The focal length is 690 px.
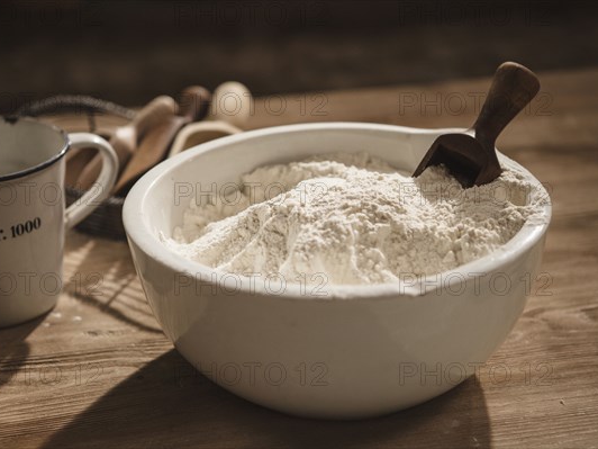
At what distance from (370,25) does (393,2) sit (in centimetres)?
13

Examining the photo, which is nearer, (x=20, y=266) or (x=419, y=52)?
(x=20, y=266)

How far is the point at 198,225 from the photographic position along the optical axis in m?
0.62

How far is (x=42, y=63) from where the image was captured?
255cm

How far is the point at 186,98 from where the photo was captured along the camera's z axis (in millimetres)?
1024

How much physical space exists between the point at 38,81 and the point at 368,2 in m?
1.36

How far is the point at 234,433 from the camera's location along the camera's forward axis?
51cm

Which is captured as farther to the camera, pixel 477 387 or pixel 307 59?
pixel 307 59

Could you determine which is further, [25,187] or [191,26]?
[191,26]

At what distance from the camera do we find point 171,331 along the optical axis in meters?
0.51

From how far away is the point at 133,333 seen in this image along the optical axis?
2.13 feet

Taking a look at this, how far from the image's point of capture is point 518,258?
0.46 m

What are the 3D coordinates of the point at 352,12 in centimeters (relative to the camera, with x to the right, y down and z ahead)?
(22, -88, 289)

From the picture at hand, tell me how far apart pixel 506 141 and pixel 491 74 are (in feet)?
4.51

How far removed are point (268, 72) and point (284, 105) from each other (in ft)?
3.97

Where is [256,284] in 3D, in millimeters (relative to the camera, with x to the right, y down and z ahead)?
(-27, 38, 436)

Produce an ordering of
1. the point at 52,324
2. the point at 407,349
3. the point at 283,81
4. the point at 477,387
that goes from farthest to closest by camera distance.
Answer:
the point at 283,81 → the point at 52,324 → the point at 477,387 → the point at 407,349

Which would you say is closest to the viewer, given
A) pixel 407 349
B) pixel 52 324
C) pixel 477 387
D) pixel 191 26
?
pixel 407 349

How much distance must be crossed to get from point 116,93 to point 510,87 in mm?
1847

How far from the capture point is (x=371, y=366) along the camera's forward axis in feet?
1.50

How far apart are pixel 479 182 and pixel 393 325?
0.20 meters

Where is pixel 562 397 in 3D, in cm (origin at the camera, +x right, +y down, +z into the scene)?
(21, 14, 56)

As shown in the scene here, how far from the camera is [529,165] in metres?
0.97
